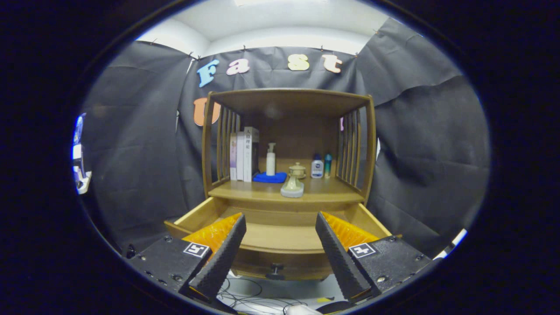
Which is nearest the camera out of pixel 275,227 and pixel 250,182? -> Pixel 275,227 is closer to the camera.
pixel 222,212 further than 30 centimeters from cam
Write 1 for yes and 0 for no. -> 1
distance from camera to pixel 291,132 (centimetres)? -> Depth: 72.6 centimeters.
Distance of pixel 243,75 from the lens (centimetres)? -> 108.5 centimeters or so.
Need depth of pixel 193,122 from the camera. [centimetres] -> Roughly 100.1 centimeters.
